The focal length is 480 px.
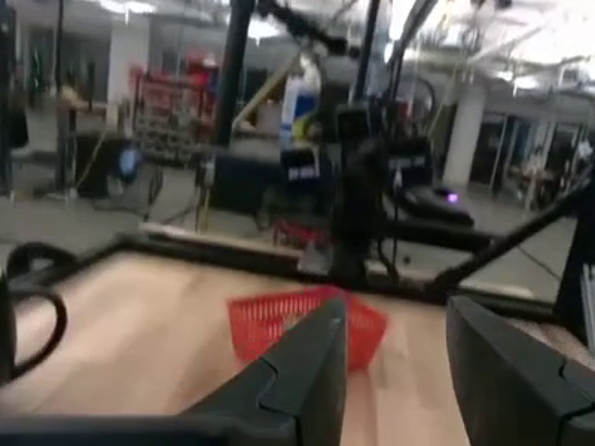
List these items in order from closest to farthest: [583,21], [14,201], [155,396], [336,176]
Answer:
[155,396] → [336,176] → [14,201] → [583,21]

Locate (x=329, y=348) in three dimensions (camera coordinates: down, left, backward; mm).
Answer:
(21, -5, -78)

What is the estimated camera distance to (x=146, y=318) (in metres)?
0.562

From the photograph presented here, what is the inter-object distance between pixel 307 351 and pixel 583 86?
180.97 inches

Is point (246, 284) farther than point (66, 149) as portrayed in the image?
No

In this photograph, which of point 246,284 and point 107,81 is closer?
point 246,284

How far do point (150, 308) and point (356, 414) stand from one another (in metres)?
0.281

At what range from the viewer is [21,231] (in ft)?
9.697

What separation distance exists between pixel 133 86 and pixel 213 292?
3801 mm

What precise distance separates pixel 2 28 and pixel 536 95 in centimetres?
410.1

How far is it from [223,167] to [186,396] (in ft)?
2.210

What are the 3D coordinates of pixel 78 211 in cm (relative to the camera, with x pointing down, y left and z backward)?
(-7.3, 145.5, -341.8)

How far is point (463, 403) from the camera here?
3.56 inches

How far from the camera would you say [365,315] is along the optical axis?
0.520 metres

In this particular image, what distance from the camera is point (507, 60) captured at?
394.2cm

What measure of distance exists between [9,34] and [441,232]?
12.641ft

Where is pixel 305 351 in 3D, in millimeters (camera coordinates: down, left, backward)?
(21, -2, -77)

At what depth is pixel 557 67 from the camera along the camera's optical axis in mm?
3840

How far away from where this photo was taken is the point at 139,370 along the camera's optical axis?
0.460 meters

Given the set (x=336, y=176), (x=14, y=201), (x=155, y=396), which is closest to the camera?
(x=155, y=396)

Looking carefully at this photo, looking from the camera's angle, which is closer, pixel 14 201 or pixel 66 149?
pixel 14 201

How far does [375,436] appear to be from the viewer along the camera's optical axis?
0.405 metres

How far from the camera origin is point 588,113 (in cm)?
382.1
